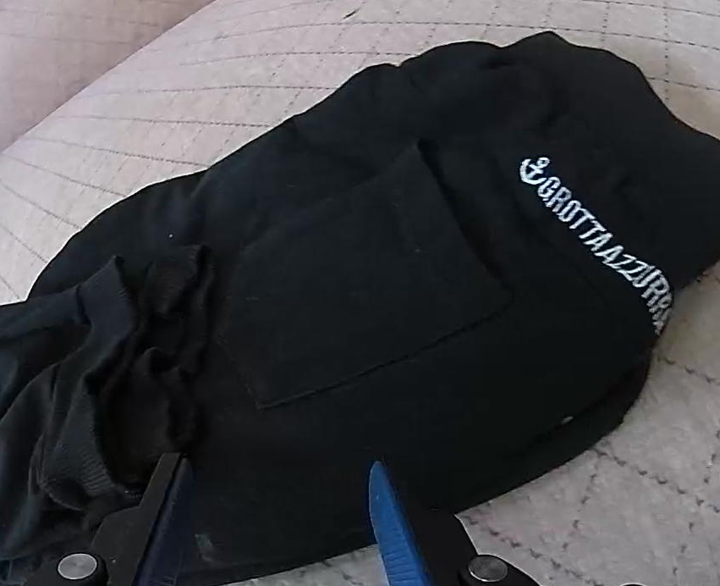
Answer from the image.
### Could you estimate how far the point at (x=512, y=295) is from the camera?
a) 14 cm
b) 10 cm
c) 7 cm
a

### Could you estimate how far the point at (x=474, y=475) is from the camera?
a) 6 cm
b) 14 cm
b

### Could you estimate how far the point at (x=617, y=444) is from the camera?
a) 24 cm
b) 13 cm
b

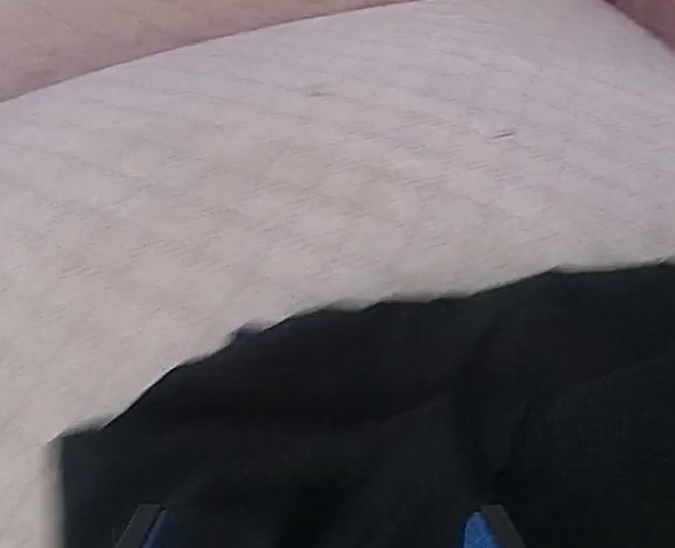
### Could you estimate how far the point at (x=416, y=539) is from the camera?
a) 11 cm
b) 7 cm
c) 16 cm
c

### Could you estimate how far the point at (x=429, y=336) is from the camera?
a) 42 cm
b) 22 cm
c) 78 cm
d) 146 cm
b

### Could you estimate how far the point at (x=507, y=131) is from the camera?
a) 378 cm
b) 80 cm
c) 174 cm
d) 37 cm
d

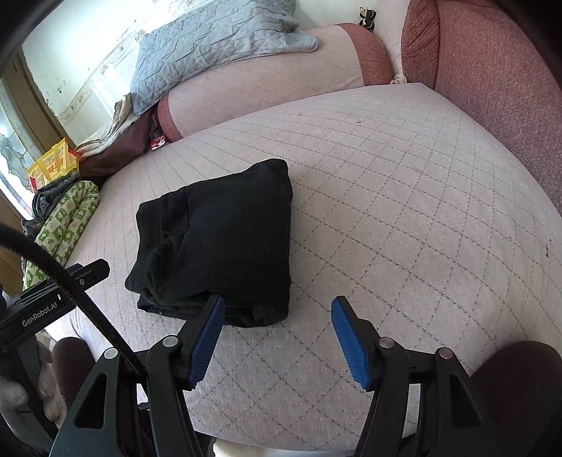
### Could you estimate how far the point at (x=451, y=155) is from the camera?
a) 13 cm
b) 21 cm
b

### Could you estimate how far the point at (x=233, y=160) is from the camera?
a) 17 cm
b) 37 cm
b

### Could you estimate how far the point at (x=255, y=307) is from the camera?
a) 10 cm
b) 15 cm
b

